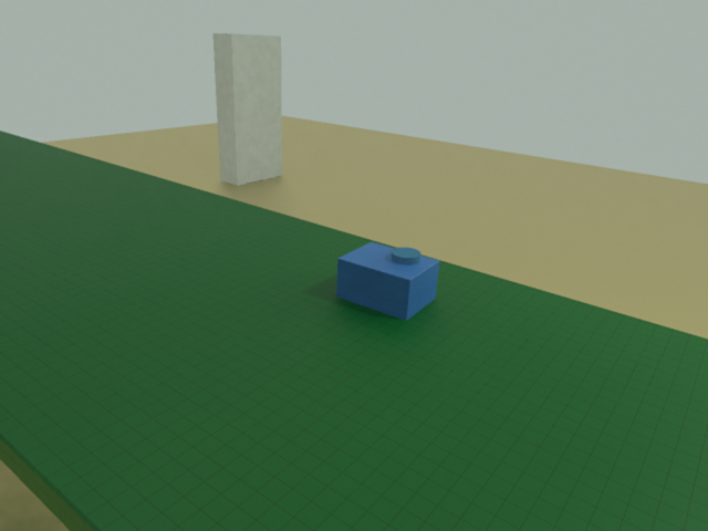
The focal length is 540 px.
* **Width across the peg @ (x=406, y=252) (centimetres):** 3.4
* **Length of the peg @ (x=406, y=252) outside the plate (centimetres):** 0.9
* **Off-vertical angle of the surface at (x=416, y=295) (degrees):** 0
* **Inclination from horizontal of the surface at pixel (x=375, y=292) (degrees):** 90
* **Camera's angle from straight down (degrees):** 67
